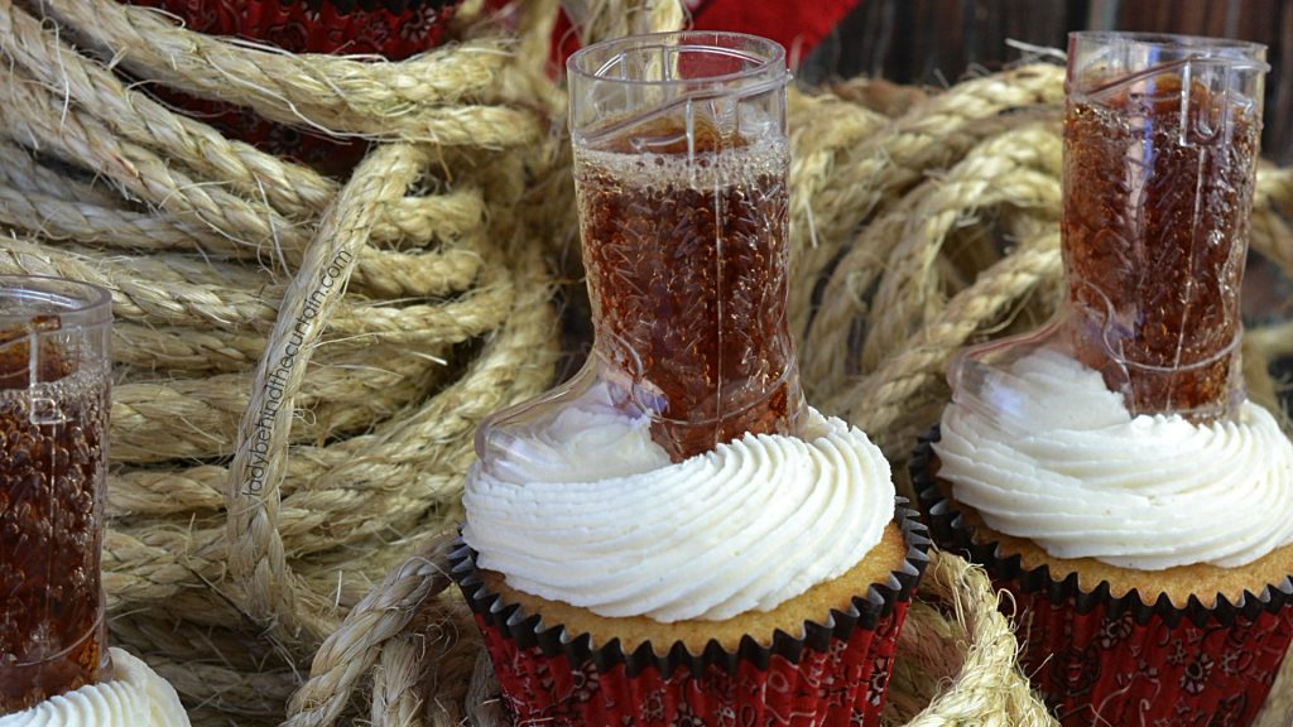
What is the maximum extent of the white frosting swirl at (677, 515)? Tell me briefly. About 6.3cm, I think.
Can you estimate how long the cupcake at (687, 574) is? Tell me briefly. close to 6.9cm
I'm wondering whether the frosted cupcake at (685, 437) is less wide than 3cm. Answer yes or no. No
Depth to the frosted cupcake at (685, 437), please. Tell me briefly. Depth: 34.1cm.
